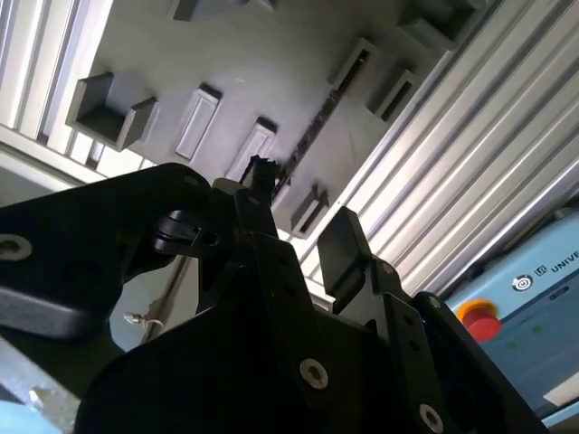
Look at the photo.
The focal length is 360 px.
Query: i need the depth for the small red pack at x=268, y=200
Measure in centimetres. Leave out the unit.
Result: No small red pack in view
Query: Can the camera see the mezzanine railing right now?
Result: Nope
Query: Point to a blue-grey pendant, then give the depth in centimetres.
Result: x=525, y=308, 32.6 cm
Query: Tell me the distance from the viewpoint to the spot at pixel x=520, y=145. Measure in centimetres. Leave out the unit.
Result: 28.3
